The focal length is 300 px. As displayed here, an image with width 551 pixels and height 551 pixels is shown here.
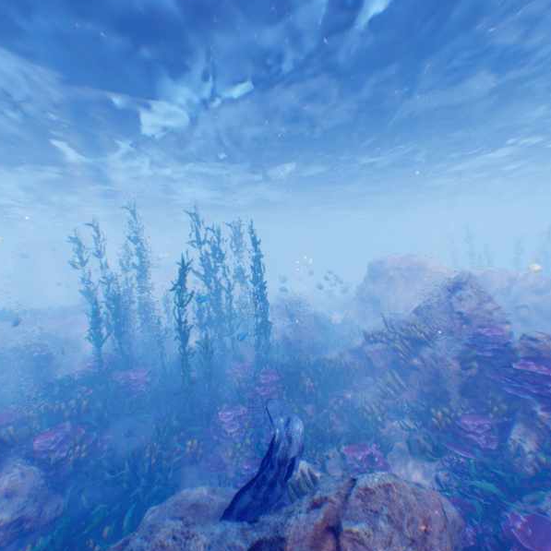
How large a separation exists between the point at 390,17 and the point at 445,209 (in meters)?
50.3

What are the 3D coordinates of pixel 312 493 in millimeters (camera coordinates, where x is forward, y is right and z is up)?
(4720, 596, -3522)

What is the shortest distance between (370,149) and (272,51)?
1179 cm

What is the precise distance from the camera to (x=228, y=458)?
941 centimetres

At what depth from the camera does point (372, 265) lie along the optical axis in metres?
21.9

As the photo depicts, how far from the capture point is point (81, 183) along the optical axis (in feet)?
74.2

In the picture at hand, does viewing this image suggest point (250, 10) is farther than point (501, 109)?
No

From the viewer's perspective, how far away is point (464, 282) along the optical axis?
1090cm

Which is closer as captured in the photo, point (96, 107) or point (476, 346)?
point (476, 346)

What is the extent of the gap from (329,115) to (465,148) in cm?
1240

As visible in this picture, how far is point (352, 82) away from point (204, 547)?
1483cm

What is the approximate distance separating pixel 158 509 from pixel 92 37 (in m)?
12.8

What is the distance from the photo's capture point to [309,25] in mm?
9123

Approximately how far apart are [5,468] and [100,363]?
15.8ft

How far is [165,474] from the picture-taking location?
27.3 ft

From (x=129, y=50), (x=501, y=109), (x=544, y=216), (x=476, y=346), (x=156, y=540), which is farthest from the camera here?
(x=544, y=216)

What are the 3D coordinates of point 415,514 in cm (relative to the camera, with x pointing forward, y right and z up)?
(432, 206, -351)

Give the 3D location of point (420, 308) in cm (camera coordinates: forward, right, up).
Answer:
(1181, 574, -133)

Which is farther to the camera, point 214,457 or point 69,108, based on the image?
point 69,108

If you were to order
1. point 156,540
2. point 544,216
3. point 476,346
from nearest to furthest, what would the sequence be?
point 156,540, point 476,346, point 544,216

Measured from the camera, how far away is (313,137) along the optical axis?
1732cm

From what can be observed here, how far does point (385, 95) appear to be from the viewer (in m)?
13.4

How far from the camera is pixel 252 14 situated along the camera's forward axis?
8.55m
